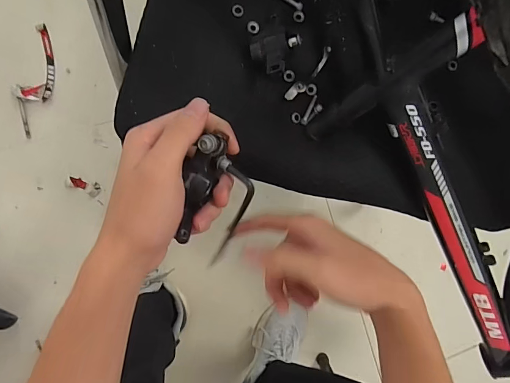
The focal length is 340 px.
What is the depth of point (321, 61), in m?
0.361
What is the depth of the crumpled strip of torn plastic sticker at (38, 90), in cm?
73.6
